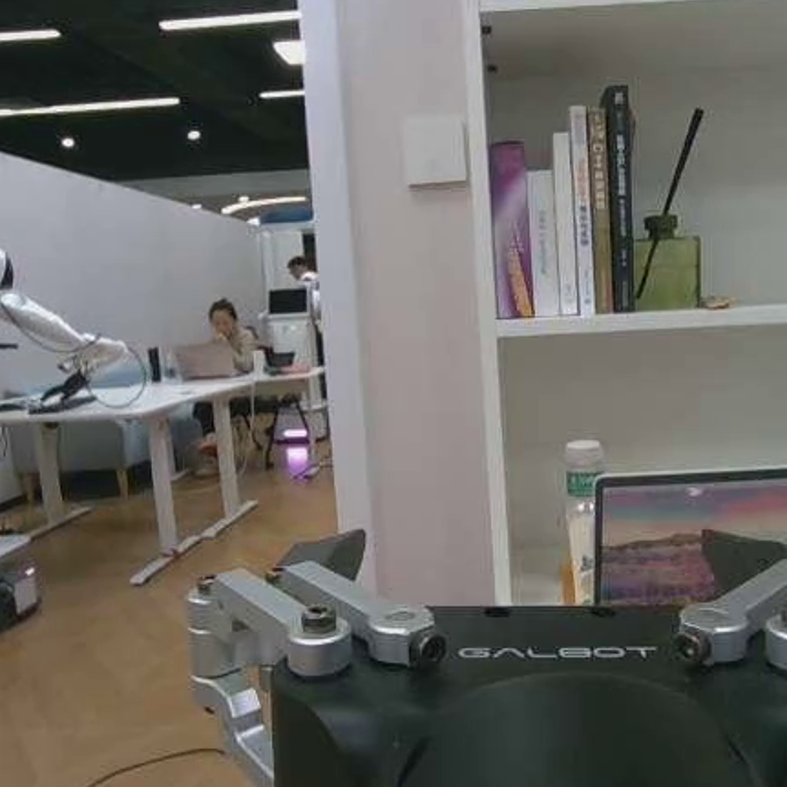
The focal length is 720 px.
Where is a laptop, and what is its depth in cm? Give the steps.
Location: (199, 360)
Edges: (178, 363), (233, 358)
Size in pixels = sqrt((233 - 178)^2 + (363 - 358)^2) = 55 px
Physical size ≈ 34.5 cm
Depth = focal length * physical size / size in pixels = 720 * 34.5 / 55 = 451.6 cm
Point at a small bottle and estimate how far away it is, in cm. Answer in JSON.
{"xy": [581, 455], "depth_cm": 80.0}
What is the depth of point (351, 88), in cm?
101.6
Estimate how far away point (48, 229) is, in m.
4.348
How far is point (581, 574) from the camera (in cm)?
79.8
